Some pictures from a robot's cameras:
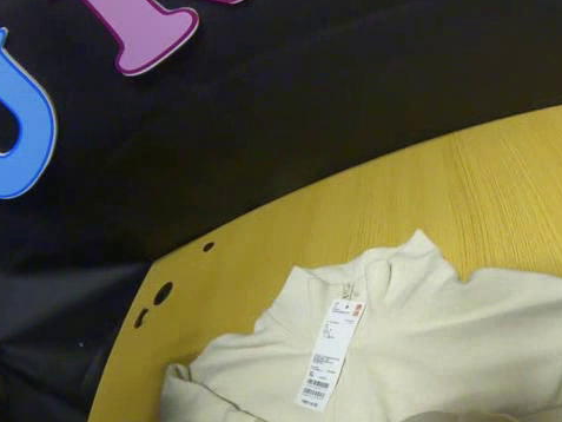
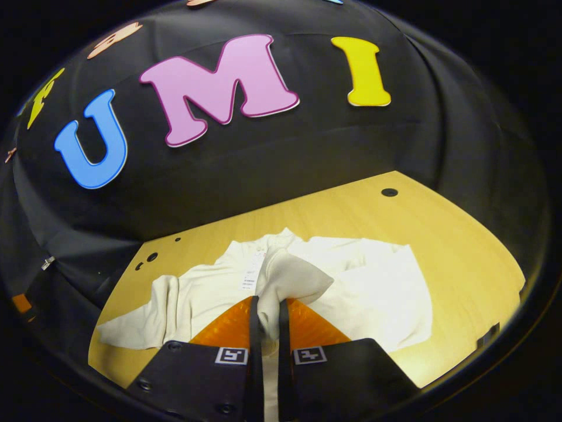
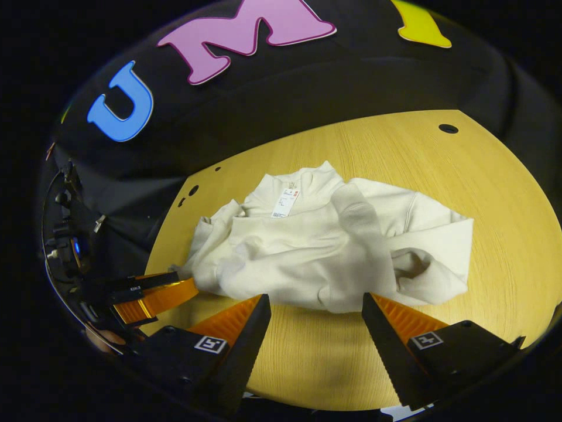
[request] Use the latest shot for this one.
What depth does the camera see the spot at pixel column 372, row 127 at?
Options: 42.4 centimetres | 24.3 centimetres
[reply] 42.4 centimetres
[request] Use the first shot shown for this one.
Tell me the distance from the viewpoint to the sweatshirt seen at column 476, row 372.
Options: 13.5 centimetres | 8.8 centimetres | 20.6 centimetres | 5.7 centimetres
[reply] 20.6 centimetres
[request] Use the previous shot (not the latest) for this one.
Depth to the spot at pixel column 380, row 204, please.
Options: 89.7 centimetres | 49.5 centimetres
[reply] 49.5 centimetres
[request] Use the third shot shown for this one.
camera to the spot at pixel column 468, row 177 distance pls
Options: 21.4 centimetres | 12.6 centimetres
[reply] 21.4 centimetres
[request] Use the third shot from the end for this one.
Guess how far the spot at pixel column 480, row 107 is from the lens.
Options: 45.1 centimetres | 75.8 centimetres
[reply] 45.1 centimetres
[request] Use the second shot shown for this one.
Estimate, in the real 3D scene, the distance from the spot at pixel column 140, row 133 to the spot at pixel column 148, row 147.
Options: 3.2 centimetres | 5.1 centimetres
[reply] 5.1 centimetres
